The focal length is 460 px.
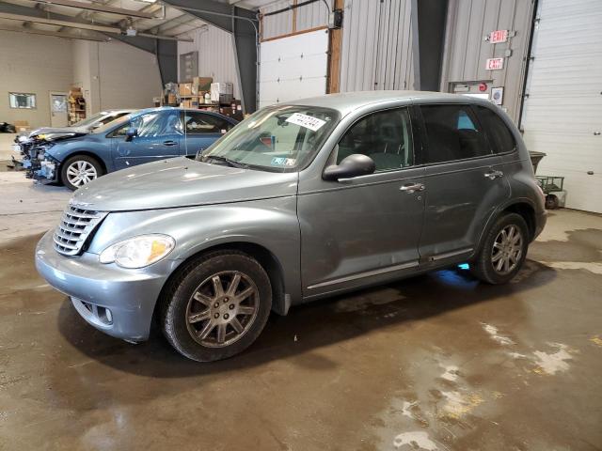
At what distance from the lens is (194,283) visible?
8.20ft

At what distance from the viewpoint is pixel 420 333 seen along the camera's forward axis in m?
3.17

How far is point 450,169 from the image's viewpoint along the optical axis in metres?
3.39

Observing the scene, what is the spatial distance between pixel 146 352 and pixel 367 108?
6.90 feet

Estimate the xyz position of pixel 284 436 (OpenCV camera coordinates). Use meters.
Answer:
(-0.07, 0.96, 2.11)

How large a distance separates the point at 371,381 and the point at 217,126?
6.83 m

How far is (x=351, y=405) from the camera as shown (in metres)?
2.34

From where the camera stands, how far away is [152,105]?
22109mm

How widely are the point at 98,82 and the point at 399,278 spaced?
2126 cm

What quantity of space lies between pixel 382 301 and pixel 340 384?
49.8 inches

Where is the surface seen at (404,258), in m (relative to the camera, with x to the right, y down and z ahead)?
(0.74, 0.24, 3.28)

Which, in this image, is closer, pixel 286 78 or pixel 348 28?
pixel 348 28

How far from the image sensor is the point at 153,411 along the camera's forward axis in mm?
2262

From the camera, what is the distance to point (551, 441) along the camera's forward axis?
6.98 feet

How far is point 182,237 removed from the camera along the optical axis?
2.43 meters

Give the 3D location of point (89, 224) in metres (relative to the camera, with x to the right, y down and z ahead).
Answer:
(-1.17, -0.01, 2.56)

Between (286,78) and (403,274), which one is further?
(286,78)

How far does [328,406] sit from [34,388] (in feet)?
5.03

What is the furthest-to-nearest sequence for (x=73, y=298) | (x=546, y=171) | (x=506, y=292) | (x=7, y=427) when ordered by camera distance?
(x=546, y=171) → (x=506, y=292) → (x=73, y=298) → (x=7, y=427)

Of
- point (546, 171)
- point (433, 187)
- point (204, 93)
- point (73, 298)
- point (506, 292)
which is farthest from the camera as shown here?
point (204, 93)

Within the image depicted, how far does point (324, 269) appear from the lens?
293cm

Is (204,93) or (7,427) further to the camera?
(204,93)

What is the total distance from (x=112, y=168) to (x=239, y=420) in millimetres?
6768
